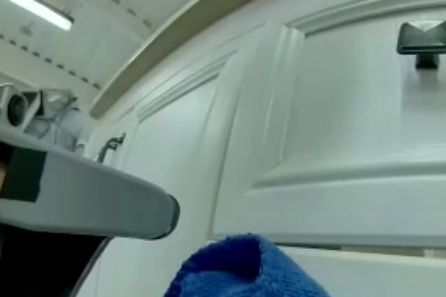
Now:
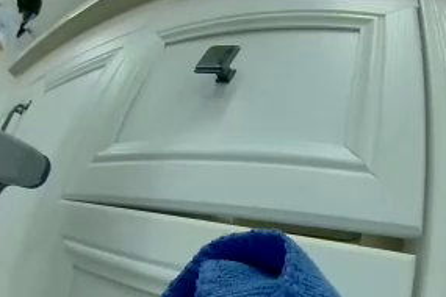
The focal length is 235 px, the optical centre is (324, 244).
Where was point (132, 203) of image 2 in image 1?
[356, 245]
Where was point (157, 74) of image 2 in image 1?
[312, 69]
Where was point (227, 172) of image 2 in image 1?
out of view
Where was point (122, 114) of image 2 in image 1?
[281, 123]
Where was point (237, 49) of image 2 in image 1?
out of view
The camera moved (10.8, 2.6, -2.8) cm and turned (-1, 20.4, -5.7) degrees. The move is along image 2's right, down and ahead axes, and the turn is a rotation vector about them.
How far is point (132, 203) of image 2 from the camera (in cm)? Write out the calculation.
In image 1: (356, 245)
Lens distortion: too large to triangulate
Estimated depth ≈ 13.4 cm
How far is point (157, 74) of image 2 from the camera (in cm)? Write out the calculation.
In image 1: (312, 69)
Lens distortion: too large to triangulate
Estimated depth ≈ 16.3 cm
